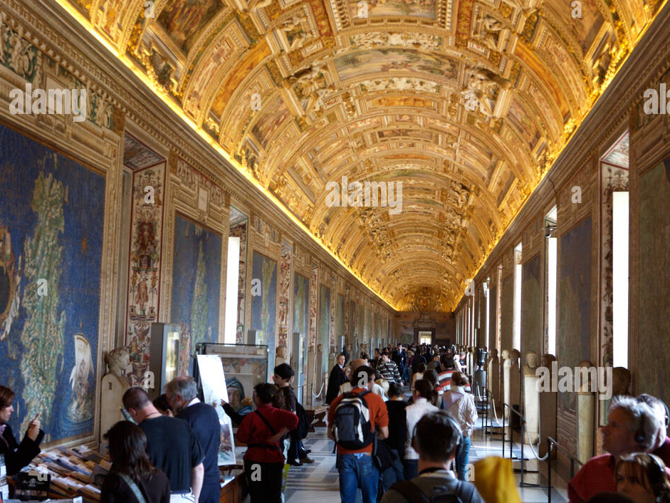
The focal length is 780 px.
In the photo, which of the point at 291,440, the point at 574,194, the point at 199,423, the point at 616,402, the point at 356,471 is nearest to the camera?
the point at 616,402

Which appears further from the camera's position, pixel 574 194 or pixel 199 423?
pixel 574 194

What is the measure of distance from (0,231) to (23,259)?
68cm

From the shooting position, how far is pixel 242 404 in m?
14.5

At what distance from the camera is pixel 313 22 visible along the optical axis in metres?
18.1

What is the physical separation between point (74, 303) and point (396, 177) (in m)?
24.8

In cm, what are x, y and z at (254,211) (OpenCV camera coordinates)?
(-228, -113, 2219)

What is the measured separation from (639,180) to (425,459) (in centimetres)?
861

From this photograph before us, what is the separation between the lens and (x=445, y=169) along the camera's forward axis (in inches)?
1281

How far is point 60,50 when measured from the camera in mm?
10523

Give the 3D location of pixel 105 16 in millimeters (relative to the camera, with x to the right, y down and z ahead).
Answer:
(-3549, -3637, 12055)

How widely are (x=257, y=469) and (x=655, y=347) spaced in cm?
554

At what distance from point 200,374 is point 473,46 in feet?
37.5

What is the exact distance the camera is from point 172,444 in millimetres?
6331

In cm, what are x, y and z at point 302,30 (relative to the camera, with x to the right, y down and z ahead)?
(-75, -521, 1822)

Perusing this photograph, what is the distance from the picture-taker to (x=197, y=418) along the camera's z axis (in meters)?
7.26

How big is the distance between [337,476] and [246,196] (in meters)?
8.69

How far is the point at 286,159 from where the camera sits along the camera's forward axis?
80.6ft

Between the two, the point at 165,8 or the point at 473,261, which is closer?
the point at 165,8

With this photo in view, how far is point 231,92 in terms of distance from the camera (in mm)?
18283

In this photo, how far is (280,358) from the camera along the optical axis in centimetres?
2272

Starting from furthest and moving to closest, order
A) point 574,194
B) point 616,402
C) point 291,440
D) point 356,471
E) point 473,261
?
point 473,261, point 574,194, point 291,440, point 356,471, point 616,402

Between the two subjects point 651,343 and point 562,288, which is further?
point 562,288
